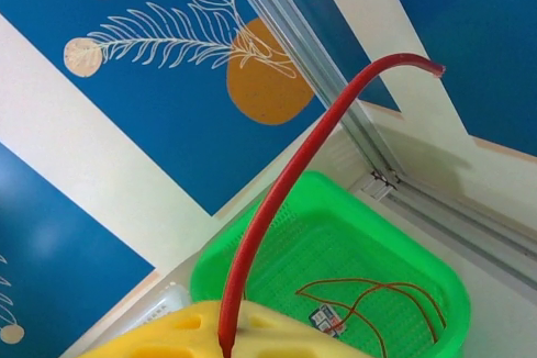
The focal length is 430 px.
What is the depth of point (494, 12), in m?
0.307
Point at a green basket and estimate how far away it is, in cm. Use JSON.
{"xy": [324, 236], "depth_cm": 67.3}
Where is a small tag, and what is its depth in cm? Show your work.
Location: (324, 319)
Edges: (316, 310), (340, 334)
Apparent size = sqrt((340 - 316)^2 + (334 - 310)^2) = 34 px
Real size ≈ 4.6 cm
Distance from the camera = focal length * real size / apparent size = 430 * 4.6 / 34 = 58.2 cm
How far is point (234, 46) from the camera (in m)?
0.614
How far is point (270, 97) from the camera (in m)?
0.656
